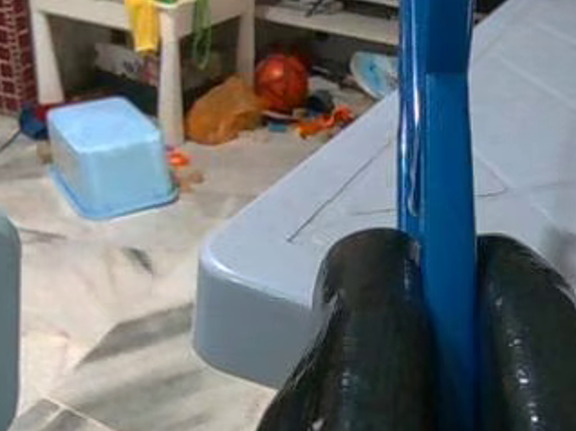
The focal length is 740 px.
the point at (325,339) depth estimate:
3 inches
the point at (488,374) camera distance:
3 inches
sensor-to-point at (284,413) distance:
3 inches
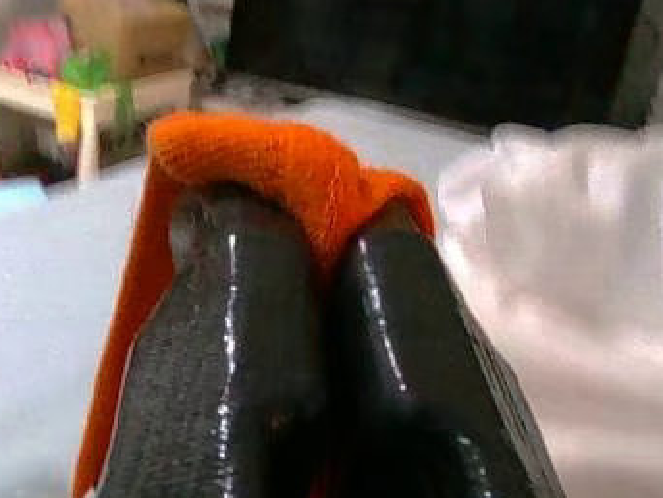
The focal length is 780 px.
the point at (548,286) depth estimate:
12 inches
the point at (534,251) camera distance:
12 inches
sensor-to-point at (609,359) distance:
10 inches
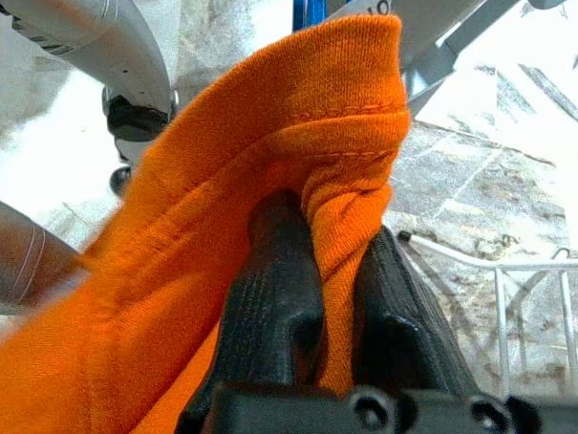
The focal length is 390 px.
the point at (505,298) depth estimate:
42 inches
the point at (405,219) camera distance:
40 inches
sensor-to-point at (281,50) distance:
3 inches
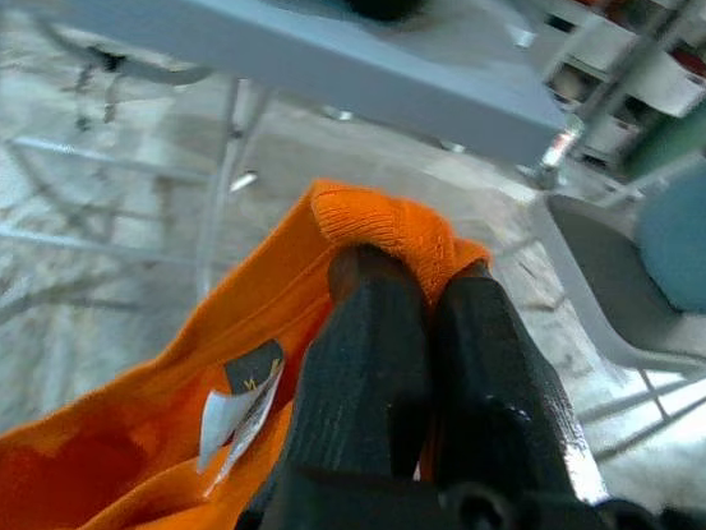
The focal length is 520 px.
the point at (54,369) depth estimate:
34 inches
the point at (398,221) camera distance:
3 inches
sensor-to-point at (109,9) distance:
12 inches
